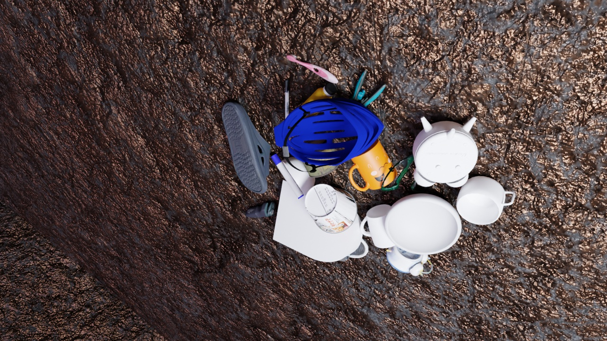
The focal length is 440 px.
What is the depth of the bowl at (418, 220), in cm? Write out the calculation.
Edge pixels: (384, 224), (461, 224)
Actual size across the line of sight ≈ 18.5 cm
Size in the image = 461 − 384 = 77 px
Depth = focal length × actual size ÷ size in the image = 440 × 18.5 ÷ 77 = 105.7 cm
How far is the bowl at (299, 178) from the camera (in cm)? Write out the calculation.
Edge pixels: (283, 159), (306, 193)
Actual size across the line of sight ≈ 11.1 cm
Size in the image = √((306 − 283)² + (193 − 159)²) = 41 px
Depth = focal length × actual size ÷ size in the image = 440 × 11.1 ÷ 41 = 119.1 cm
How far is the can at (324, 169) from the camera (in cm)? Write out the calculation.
Edge pixels: (305, 167), (340, 149)
Actual size across the line of sight ≈ 9.9 cm
Size in the image = √((340 − 305)² + (167 − 149)²) = 39 px
Depth = focal length × actual size ÷ size in the image = 440 × 9.9 ÷ 39 = 111.7 cm
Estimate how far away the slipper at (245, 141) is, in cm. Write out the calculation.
Edge pixels: (238, 103), (261, 193)
Actual size across the line of sight ≈ 26.1 cm
Size in the image = √((261 − 238)² + (193 − 103)²) = 93 px
Depth = focal length × actual size ÷ size in the image = 440 × 26.1 ÷ 93 = 123.5 cm
